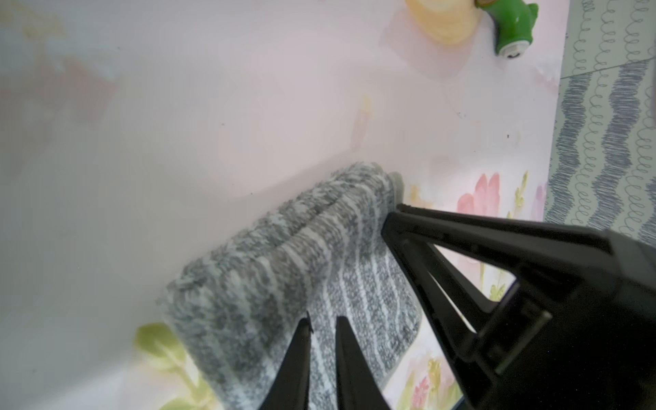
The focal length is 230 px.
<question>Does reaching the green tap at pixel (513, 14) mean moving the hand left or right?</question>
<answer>right</answer>
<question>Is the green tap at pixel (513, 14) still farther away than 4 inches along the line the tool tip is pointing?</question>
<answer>yes</answer>
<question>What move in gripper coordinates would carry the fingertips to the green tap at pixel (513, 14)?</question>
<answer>right by 6.5 inches, then up by 5.2 inches, then forward by 7.2 inches</answer>
